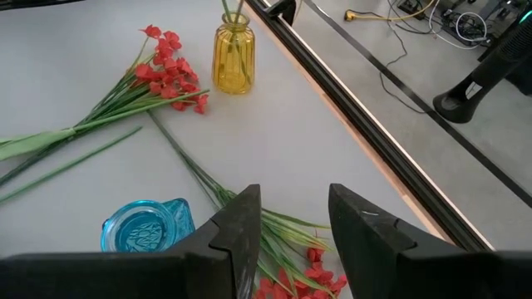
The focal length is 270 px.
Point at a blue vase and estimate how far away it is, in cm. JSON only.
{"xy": [145, 228], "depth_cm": 18.1}
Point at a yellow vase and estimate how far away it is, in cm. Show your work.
Pixel: (233, 55)
Opposite edges: (214, 52), (254, 53)
Size in pixels = √((254 − 214)² + (53 − 52)²) = 40 px
Real size ≈ 5.8 cm
Depth = focal length × real size / size in pixels = 270 × 5.8 / 40 = 39.1 cm
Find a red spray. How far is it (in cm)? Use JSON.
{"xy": [291, 282], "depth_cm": 26.7}
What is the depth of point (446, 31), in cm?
266.2
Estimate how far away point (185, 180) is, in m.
0.338
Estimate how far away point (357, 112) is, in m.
0.429
